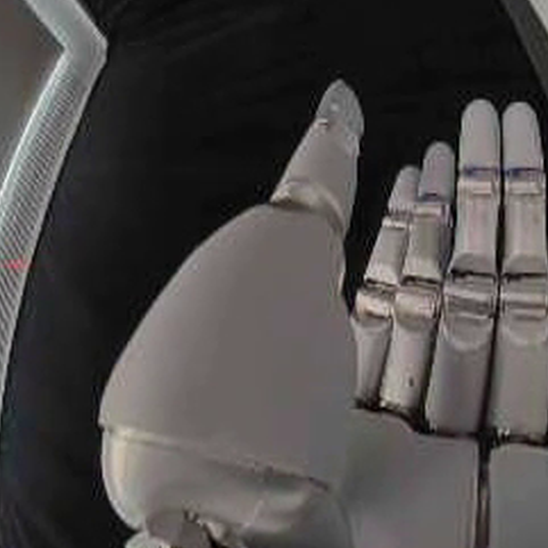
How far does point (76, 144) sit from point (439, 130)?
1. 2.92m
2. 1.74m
2
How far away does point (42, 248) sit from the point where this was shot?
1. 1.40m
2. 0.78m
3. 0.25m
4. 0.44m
1
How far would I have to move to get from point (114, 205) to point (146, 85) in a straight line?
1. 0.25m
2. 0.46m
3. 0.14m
2
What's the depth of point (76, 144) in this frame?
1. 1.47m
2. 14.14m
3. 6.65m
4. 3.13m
1
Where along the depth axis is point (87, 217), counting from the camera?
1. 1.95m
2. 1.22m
2
